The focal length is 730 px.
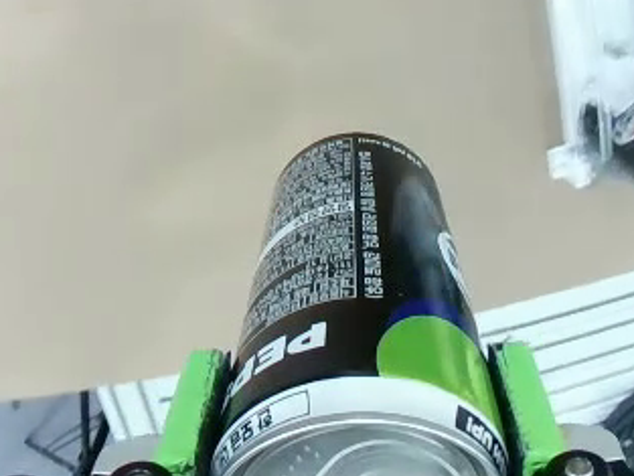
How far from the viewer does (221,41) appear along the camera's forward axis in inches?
17.55

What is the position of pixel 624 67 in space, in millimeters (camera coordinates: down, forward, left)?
(-100, 420, -192)

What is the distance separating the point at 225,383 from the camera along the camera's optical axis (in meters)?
0.134

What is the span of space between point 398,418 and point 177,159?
0.387 meters

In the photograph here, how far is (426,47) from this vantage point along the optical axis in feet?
1.486

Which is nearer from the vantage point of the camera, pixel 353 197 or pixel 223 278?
pixel 353 197

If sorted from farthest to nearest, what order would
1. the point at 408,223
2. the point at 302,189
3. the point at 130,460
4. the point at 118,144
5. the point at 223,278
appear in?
1. the point at 223,278
2. the point at 118,144
3. the point at 302,189
4. the point at 408,223
5. the point at 130,460

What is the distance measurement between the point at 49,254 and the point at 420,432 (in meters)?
0.438

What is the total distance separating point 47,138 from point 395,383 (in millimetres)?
410

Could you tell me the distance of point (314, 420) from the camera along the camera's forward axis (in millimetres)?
109

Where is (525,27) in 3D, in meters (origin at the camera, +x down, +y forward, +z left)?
(-0.133, 0.451, -0.137)

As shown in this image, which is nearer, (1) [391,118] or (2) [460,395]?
(2) [460,395]

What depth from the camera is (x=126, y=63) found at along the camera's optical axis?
44.8cm

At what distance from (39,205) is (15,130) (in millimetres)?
55

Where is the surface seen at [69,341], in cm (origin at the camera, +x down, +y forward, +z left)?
(7.9, 52.2, 18.2)

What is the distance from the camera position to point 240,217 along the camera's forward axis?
1.609 feet

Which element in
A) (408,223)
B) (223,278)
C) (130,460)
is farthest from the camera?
(223,278)

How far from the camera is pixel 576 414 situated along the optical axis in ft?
2.463

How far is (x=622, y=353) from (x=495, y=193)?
344 millimetres

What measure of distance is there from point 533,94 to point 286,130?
0.166 metres

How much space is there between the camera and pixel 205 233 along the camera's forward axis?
1.619ft

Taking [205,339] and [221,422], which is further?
[205,339]

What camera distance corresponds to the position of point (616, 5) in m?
0.438
